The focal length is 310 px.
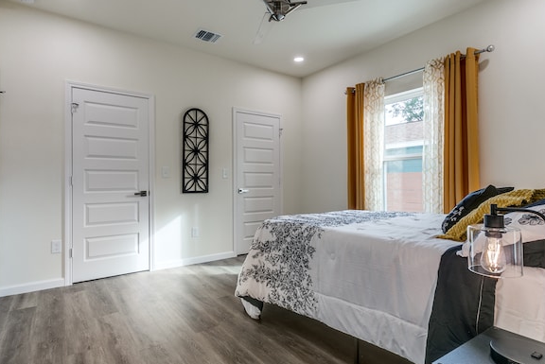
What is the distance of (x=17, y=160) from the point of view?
278 cm

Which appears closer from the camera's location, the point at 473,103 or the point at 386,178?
the point at 473,103

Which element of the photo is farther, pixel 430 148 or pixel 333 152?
pixel 333 152

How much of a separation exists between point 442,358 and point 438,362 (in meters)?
0.02

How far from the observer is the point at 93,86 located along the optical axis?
318 cm

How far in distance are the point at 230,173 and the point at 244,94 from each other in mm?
1165

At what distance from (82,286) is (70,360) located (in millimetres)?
1447

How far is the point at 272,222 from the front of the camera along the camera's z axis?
2.36 m

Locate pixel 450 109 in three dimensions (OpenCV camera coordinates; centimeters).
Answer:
(177, -73, 310)

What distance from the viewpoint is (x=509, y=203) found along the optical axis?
5.22ft

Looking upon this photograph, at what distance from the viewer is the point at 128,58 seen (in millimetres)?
3424

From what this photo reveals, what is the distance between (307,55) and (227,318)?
339cm

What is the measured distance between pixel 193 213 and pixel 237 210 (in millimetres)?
655

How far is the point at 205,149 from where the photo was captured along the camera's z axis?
3.96m

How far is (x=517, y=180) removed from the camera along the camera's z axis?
2.77m

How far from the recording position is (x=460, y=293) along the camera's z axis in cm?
132

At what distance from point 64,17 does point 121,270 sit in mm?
2719

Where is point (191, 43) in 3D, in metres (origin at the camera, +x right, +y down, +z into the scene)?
(-0.99, -1.70, 3.70)

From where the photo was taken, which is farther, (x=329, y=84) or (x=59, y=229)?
(x=329, y=84)

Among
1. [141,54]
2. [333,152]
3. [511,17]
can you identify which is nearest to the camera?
[511,17]

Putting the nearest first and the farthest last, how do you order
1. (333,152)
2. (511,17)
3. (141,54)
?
(511,17), (141,54), (333,152)

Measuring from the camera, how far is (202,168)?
12.9 feet

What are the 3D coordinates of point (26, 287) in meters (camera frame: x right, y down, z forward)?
(-2.31, 1.00, 2.82)
